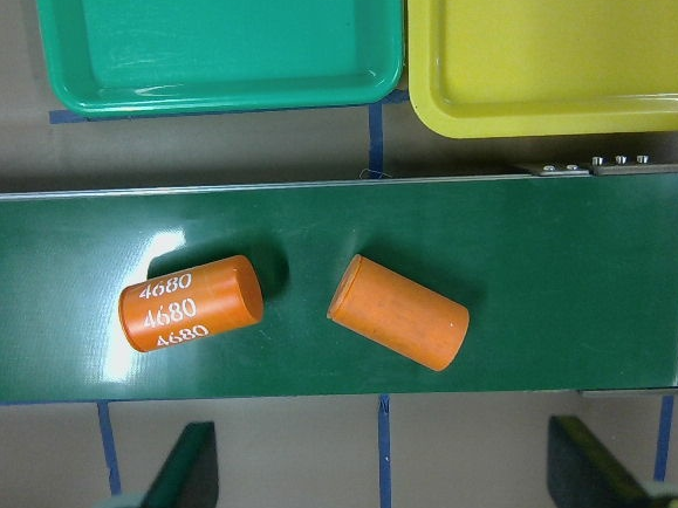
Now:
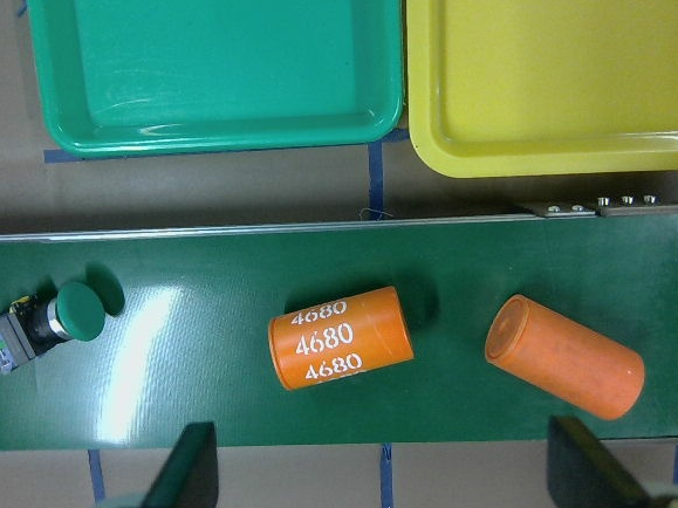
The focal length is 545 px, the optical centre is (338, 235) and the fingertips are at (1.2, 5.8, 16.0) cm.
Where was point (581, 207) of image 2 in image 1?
[575, 167]
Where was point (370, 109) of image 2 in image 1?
[371, 70]
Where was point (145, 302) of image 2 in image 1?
[139, 257]
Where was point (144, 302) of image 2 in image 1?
[138, 257]
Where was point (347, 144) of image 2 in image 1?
[348, 105]
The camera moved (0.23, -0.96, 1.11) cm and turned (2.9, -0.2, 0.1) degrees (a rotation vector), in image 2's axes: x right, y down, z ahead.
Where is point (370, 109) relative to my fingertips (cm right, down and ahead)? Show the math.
In image 1: (371, 70)
Lens distortion: small
With the camera's turn undone = (371, 70) rotated by (-2.9, 0.2, -0.1) degrees = (372, 100)
Parallax in y = 100 − 109 = -9 px, too small to triangulate
Estimated depth ≈ 38.6 cm
Right of the camera = (x − centre x) × depth ÷ focal length = (370 − 338) × 38.6 ÷ 545 = 2.3 cm
Down from the camera = (y − centre y) × depth ÷ focal length = (109 − 235) × 38.6 ÷ 545 = -8.9 cm
From the fingertips = (right, down, depth) − fingertips = (2.3, -8.9, 38.6) − (1.2, 5.8, 16.0) = (1.1, -14.7, 22.6) cm
Would closing now pinch that exact spot? no
